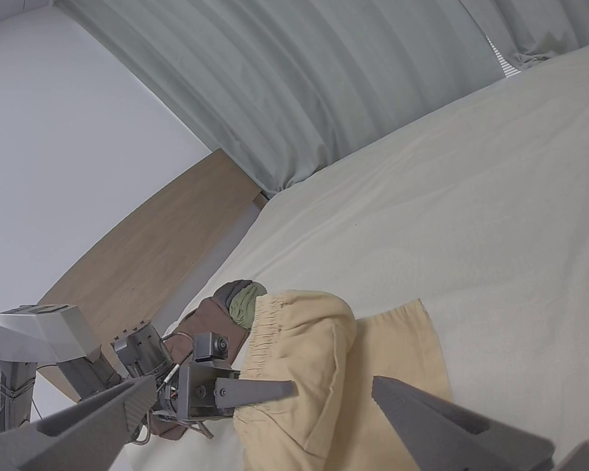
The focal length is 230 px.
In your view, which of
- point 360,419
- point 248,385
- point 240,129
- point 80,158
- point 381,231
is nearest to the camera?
point 248,385

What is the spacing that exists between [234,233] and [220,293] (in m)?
0.695

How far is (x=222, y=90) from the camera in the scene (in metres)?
1.190

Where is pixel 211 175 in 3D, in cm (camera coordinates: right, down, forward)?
(-48.1, -35.9, 130.7)

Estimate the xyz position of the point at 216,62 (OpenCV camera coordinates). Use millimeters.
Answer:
(-390, -956, 1082)

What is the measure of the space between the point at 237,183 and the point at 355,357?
132.3 centimetres

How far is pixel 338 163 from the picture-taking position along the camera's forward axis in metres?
1.177

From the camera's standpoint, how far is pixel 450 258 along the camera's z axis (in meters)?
0.313

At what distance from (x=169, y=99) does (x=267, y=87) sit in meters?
0.665

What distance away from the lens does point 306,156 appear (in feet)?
4.268

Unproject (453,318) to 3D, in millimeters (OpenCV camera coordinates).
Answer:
(191, 92, 241)

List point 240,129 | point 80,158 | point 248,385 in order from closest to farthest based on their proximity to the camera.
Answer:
point 248,385, point 80,158, point 240,129

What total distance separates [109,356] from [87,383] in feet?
2.371

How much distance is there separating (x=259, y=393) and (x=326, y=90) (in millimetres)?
1222

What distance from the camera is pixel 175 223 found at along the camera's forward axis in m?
1.059

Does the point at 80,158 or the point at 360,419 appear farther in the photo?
the point at 80,158

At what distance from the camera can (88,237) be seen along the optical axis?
2.596ft

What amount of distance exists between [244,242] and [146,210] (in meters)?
0.507

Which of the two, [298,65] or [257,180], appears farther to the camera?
[257,180]

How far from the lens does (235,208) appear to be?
134.8cm

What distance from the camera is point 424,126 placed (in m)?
0.814

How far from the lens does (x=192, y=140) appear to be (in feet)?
4.510

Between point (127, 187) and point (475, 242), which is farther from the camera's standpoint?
point (127, 187)
